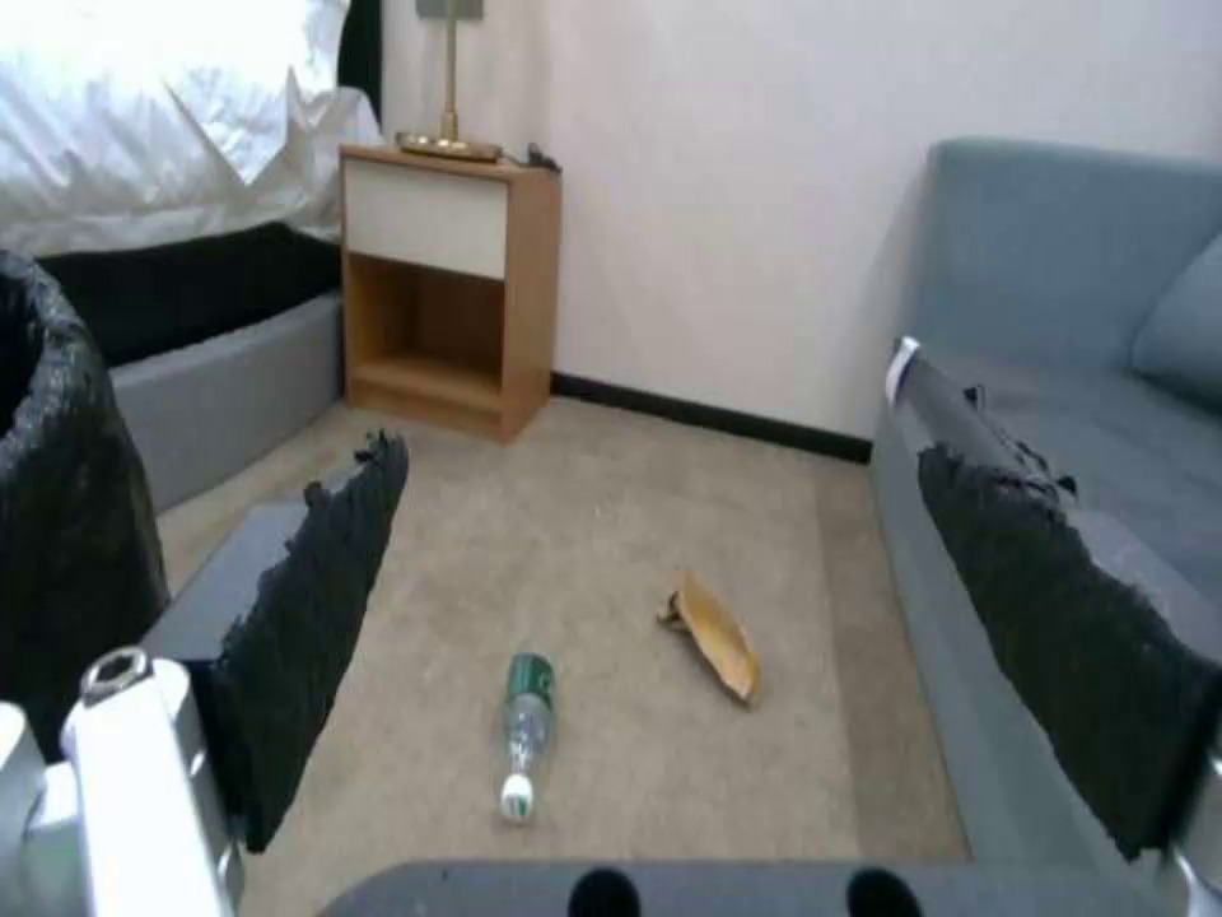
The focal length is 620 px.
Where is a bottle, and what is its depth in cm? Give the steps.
Pixel: (523, 734)
Edge pixels: (503, 736), (551, 739)
Apparent span = √((551 − 503)² + (739 − 736)²) = 48 px
Real span ≈ 5.3 cm
Depth = focal length × real span / apparent span = 620 × 5.3 / 48 = 68.5 cm
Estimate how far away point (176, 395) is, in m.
0.990
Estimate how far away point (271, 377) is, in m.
1.192
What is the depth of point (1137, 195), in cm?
112.2
